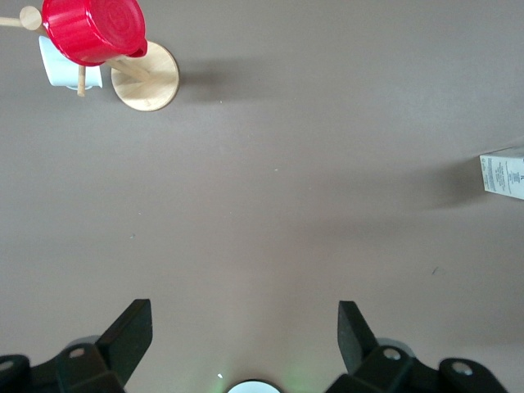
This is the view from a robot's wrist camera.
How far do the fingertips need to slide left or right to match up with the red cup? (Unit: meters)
0.157 metres left.
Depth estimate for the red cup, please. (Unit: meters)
About 0.306 metres.
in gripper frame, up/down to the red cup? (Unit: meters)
0.212 metres up.
